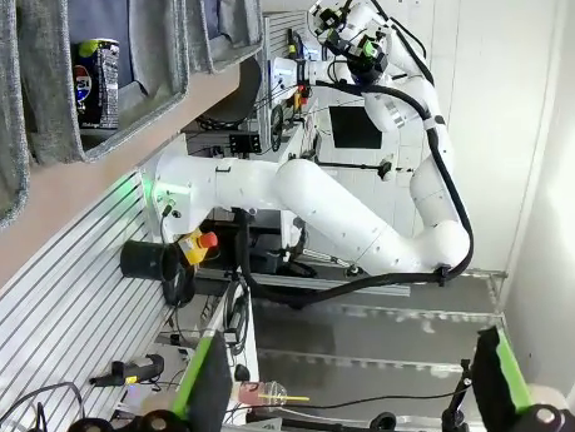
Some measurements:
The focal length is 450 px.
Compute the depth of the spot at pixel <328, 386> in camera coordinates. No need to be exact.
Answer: The camera is 10 ft from the spot at pixel <328, 386>.
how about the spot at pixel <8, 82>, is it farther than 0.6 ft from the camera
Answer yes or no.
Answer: yes
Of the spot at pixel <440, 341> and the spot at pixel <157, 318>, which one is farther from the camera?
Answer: My answer is the spot at pixel <440, 341>.
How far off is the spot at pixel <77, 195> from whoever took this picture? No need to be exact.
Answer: About 2 ft from the camera.
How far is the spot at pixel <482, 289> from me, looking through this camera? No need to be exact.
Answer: It's roughly 13 ft from the lens.
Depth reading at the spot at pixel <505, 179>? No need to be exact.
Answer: The camera is 11 ft from the spot at pixel <505, 179>.
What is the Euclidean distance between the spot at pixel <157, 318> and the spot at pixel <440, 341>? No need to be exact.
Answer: My estimate is 10 ft.
